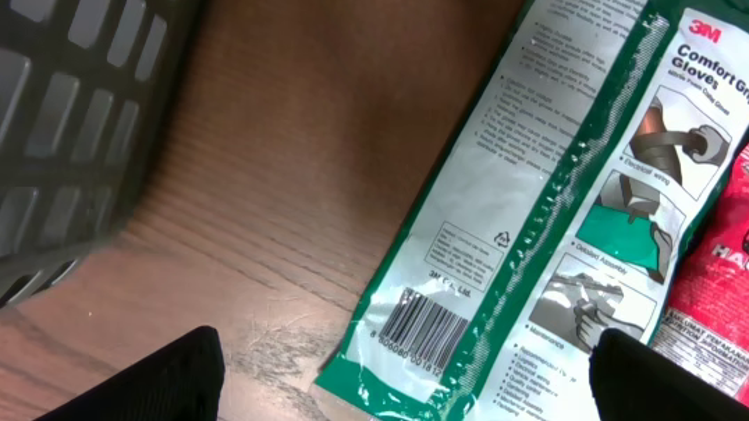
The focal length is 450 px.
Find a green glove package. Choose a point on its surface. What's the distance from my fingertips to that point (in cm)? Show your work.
Where the fingertips would meet: at (395, 357), depth ≈ 9.5 cm
Green glove package: at (659, 38), depth ≈ 22.2 cm
Forward = object depth - fingertip depth = 22.2 - 9.5 = 12.7 cm
Right of the fingertips ≈ 12.9 cm
Down from the fingertips ≈ -11.2 cm
Straight-line distance = √(forward² + right² + down²) = √(12.7² + 12.9² + (-11.2)²) = 21.3 cm
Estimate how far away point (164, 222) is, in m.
0.23
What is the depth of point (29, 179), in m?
0.14
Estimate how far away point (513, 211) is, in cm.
22.4
